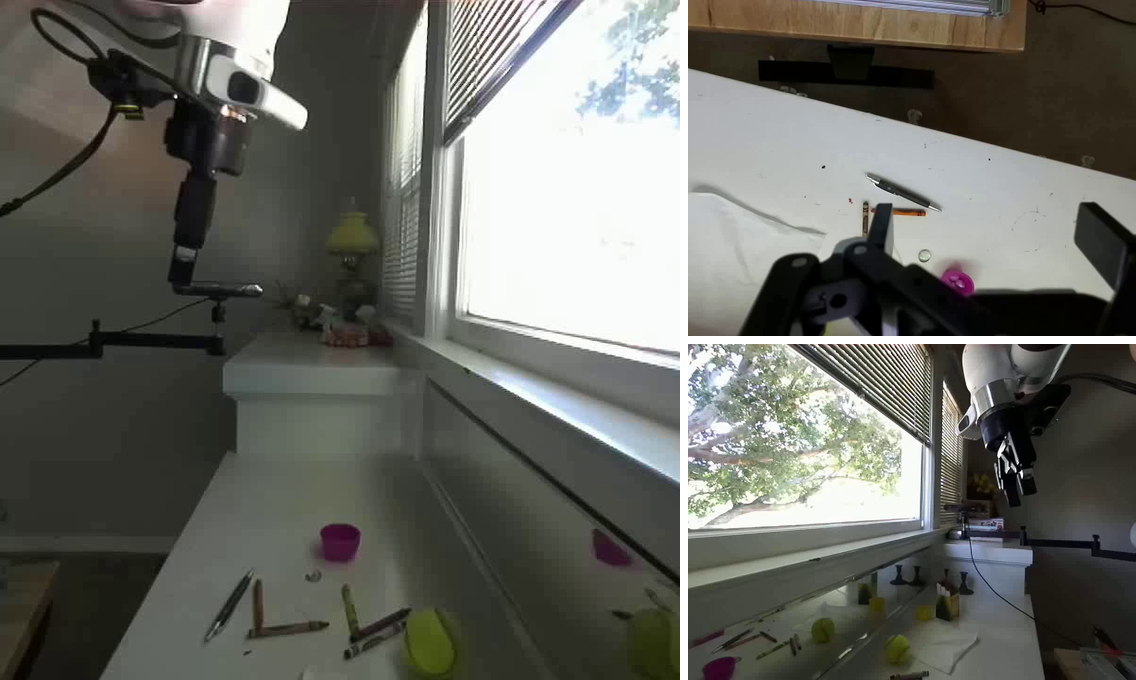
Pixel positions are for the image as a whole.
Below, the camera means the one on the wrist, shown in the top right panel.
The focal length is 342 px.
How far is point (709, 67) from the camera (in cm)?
127.8
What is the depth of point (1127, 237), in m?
0.13
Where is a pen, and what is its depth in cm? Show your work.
Pixel: (903, 192)
Opposite edges: (865, 176), (940, 211)
Span in pixels = sqrt((940 - 865)^2 + (211 - 176)^2) = 83 px
True span ≈ 13.6 cm
Distance from the camera = focal length * true span / span in pixels = 342 * 13.6 / 83 = 56.0 cm
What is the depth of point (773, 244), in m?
0.53
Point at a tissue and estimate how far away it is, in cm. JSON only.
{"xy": [723, 261], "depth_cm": 51.7}
